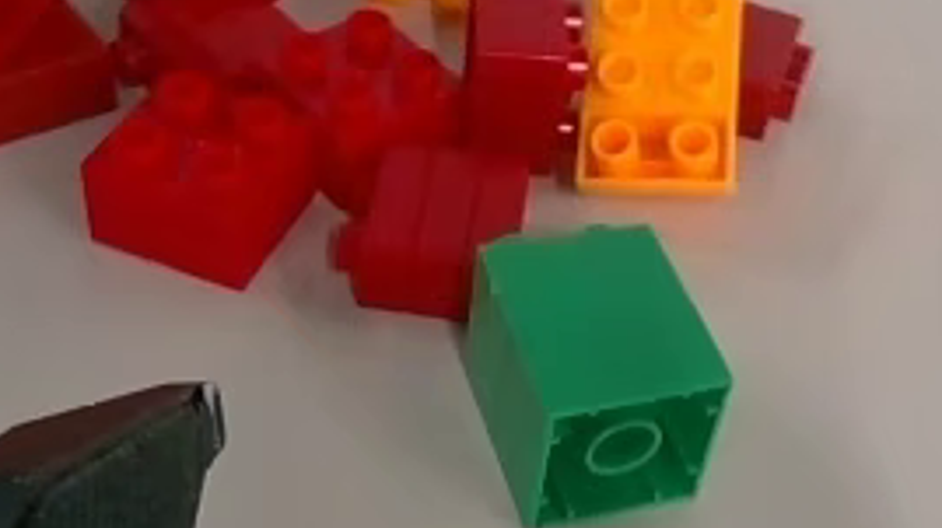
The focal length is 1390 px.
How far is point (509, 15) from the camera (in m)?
0.279
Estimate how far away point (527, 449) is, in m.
0.225
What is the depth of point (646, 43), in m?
0.290
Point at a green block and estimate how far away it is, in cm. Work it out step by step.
Location: (597, 375)
Opposite edges: (567, 233), (629, 513)
Apparent span = √((629 − 567)² + (513 − 233)²) = 287 px
Real span ≈ 4.9 cm
Distance = focal length × real span / apparent span = 1390 × 4.9 / 287 = 23.7 cm
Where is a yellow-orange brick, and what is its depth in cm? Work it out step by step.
Location: (670, 50)
Opposite edges: (590, 52), (740, 61)
Apparent span = √((740 − 590)² + (61 − 52)²) = 150 px
Real span ≈ 3.1 cm
Distance = focal length × real span / apparent span = 1390 × 3.1 / 150 = 28.7 cm
